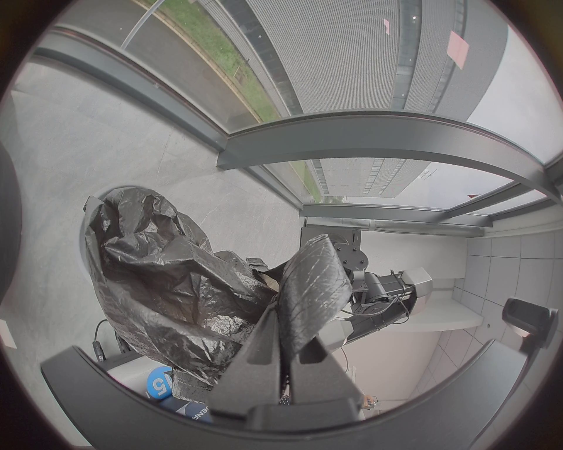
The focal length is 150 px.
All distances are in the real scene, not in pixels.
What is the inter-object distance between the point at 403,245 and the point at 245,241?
1988 millimetres

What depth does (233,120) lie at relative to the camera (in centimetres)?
55.8

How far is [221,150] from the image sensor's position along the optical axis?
0.628m

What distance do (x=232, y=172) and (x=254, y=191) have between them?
0.223 m

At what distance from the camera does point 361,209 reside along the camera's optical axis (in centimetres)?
160.6

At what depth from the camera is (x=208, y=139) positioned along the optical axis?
547 millimetres

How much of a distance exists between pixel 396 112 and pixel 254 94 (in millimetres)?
505

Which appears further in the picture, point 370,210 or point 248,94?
point 370,210

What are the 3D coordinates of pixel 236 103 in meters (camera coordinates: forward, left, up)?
(0.466, 0.170, 0.460)

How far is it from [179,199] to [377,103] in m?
0.792

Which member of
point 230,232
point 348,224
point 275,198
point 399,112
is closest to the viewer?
point 399,112

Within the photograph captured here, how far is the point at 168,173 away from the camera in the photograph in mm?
444

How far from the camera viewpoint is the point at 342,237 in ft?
6.233

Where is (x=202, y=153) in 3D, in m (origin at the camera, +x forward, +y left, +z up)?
(0.565, 0.334, 0.309)

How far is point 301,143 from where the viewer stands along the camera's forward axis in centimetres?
51.0

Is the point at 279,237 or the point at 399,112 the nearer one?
the point at 399,112

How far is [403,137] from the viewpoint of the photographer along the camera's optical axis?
37.9cm

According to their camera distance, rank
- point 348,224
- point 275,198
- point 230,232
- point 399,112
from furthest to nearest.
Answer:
point 348,224 → point 275,198 → point 230,232 → point 399,112

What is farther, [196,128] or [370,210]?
[370,210]

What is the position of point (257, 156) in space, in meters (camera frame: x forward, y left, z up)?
(0.560, 0.095, 0.272)

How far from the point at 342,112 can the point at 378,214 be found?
1.406 metres

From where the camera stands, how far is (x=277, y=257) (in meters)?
1.386

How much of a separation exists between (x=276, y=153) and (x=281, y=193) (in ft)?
2.399
